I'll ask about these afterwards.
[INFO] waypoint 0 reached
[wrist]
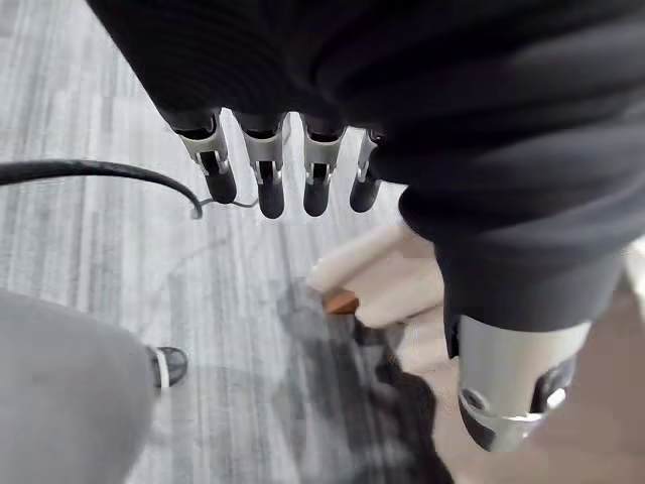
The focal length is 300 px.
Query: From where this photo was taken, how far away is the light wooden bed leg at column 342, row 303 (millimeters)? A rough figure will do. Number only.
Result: 638
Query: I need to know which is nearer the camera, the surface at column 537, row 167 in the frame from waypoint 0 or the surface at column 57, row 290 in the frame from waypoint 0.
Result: surface at column 537, row 167 in the frame from waypoint 0
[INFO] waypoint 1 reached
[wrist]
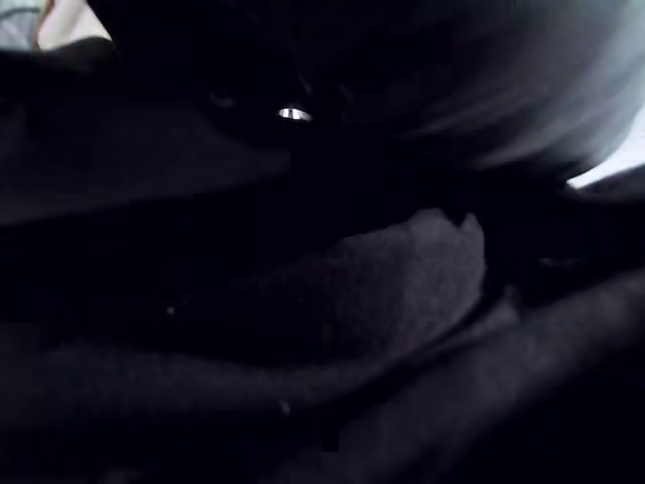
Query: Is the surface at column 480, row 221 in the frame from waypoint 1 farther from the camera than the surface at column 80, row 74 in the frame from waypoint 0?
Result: No.
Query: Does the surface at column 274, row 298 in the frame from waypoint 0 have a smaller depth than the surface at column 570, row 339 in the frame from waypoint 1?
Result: No.
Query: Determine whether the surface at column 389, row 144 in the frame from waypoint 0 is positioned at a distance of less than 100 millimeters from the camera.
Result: Yes.
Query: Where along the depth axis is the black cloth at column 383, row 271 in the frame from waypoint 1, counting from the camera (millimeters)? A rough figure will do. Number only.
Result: 64
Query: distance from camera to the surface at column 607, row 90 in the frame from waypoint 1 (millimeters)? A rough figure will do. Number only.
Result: 70
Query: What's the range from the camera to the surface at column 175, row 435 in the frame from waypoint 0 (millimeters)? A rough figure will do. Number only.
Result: 499
